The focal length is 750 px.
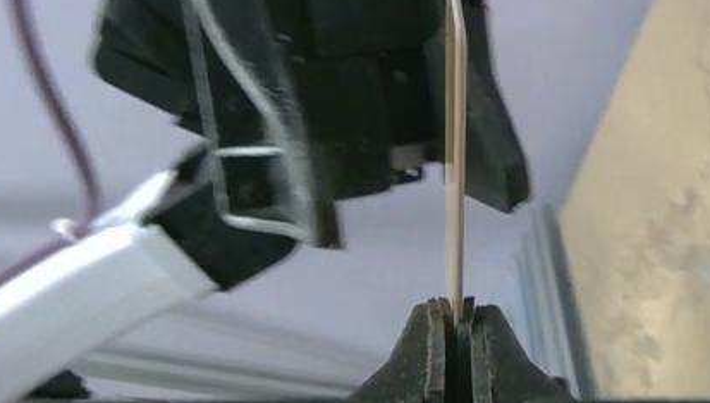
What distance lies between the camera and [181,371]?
32.94 inches

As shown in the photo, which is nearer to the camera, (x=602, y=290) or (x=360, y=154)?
(x=360, y=154)

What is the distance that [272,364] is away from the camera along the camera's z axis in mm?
883

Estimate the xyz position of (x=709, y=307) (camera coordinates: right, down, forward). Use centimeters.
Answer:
(19.9, 6.0, 40.1)

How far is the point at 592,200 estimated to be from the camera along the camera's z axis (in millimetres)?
611

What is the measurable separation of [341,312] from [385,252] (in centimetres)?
10.7

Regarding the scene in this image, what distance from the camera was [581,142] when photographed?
2.211ft

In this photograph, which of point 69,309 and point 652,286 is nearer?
point 69,309

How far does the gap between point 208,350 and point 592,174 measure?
0.483m

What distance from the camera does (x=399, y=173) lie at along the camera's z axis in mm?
276

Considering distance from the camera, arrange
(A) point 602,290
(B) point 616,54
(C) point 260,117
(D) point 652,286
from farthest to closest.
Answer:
(B) point 616,54 > (A) point 602,290 > (D) point 652,286 > (C) point 260,117

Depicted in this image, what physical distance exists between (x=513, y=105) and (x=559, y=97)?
0.043 m

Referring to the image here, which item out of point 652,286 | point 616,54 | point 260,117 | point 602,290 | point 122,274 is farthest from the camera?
point 616,54

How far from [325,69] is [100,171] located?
0.576 meters

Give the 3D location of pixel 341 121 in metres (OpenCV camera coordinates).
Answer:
(-0.004, -0.028, 0.265)

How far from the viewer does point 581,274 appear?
60.8 centimetres

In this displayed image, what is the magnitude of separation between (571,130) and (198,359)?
0.475m

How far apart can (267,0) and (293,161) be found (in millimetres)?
78

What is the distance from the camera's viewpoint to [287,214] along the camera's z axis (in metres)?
0.239

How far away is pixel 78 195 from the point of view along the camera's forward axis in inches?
31.92

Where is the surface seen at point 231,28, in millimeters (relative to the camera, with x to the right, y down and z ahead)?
(-37, -53, 232)

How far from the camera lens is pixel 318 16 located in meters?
0.258

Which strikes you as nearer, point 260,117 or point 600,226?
point 260,117
